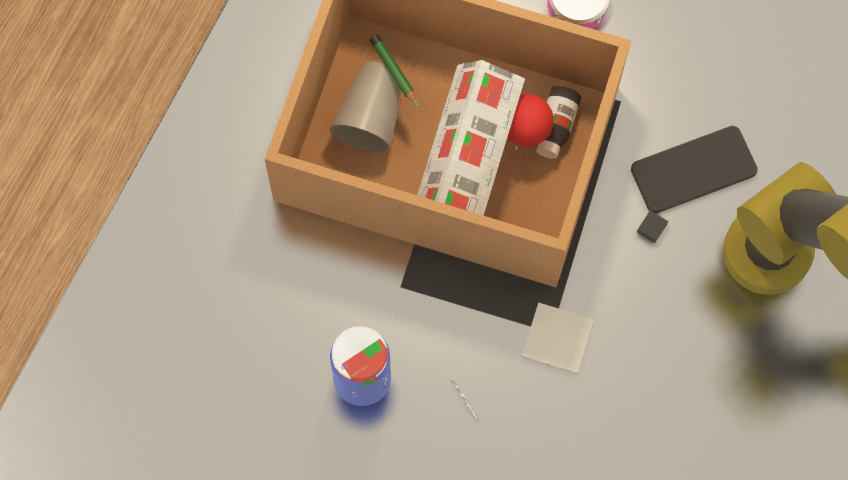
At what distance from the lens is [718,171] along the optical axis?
2750 mm

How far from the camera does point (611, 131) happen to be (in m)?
2.77

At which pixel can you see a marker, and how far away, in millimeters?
(393, 68), 2703 millimeters

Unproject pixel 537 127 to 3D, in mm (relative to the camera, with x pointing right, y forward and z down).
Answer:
(150, 2674, -148)

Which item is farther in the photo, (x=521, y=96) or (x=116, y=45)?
(x=116, y=45)

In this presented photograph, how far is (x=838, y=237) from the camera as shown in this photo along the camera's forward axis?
2325 millimetres

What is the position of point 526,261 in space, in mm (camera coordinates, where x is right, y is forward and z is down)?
(134, 2640, 28)

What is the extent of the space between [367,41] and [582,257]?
42.6 cm

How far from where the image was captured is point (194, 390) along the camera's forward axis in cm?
266.5

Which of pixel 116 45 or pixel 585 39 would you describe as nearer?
pixel 585 39

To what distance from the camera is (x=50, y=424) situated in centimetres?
265.0

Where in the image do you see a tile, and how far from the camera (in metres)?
(557, 338), 2.684 metres

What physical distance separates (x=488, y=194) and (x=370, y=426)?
1.117 feet

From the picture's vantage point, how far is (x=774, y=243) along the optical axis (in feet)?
8.27

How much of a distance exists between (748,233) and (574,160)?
0.956 feet

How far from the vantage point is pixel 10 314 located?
11.895 ft

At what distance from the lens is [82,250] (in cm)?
366.1

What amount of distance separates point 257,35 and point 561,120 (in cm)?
44.2
